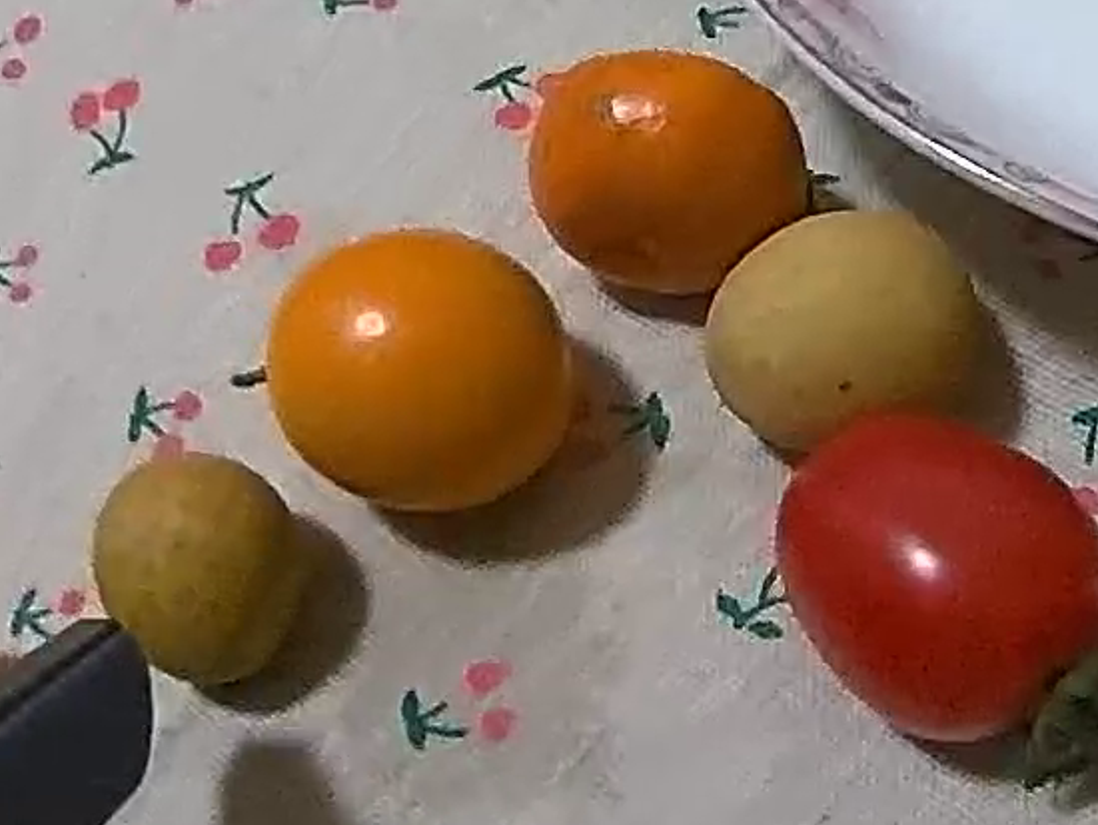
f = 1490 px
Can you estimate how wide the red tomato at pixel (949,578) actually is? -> 0.034 meters
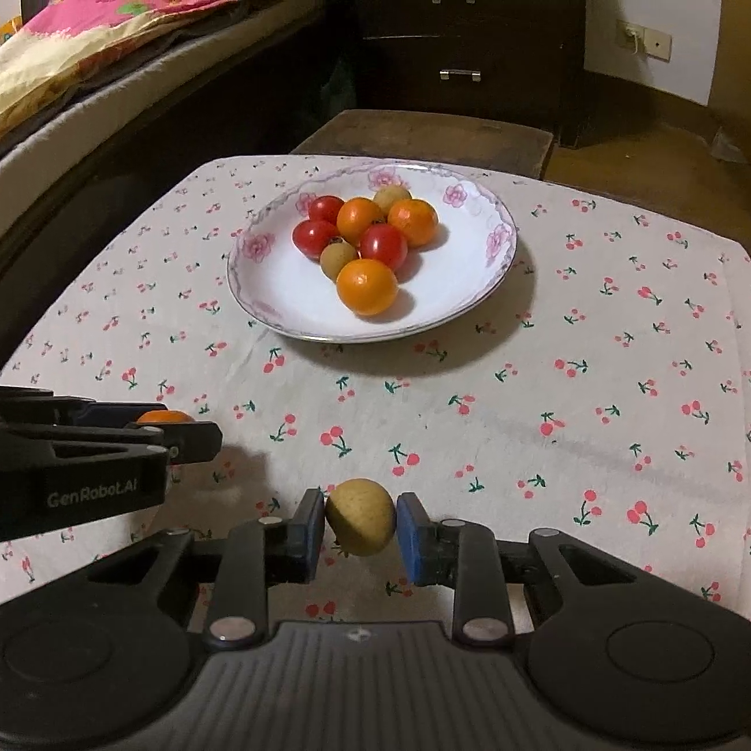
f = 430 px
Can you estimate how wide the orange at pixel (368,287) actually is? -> 0.036 meters
